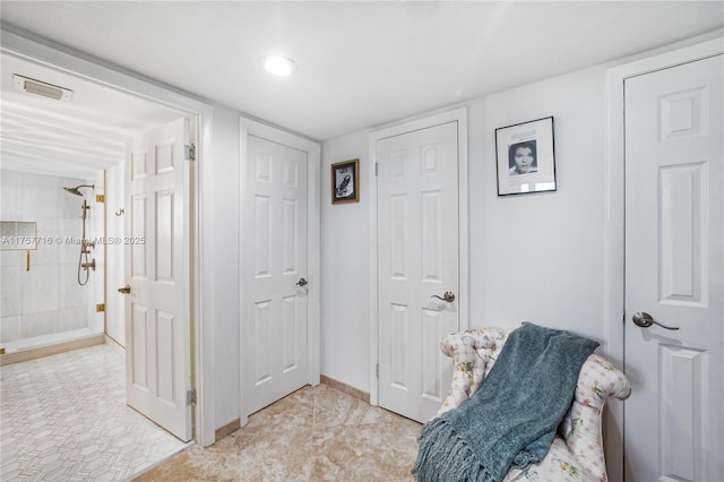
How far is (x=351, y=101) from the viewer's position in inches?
80.2

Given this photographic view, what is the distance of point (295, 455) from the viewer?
1898 mm

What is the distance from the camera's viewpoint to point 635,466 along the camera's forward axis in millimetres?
1509

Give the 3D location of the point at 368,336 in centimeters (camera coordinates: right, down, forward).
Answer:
(5, 78, 253)

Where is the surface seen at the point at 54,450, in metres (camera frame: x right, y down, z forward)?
(-1.91, 1.30, 1.92)

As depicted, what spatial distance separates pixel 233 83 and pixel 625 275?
2338 mm

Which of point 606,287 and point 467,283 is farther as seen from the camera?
point 467,283

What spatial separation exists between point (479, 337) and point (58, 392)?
3468mm

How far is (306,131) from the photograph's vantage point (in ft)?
8.54

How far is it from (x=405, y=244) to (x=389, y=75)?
1.13 meters

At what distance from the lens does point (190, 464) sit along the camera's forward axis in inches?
71.0

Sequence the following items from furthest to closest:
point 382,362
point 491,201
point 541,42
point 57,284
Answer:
point 57,284 → point 382,362 → point 491,201 → point 541,42

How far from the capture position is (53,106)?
6.64ft

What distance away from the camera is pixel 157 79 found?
69.1 inches

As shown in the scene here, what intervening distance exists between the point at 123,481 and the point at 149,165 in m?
1.93

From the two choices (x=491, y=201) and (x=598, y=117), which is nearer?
(x=598, y=117)

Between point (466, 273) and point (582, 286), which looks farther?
point (466, 273)

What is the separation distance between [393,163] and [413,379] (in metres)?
1.62

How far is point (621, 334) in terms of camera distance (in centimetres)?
154

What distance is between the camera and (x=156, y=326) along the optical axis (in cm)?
215

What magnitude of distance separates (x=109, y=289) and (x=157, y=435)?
253cm

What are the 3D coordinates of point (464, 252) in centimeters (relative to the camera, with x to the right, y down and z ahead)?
(67, 8, 203)

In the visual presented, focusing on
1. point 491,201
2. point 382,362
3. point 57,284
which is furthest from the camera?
point 57,284
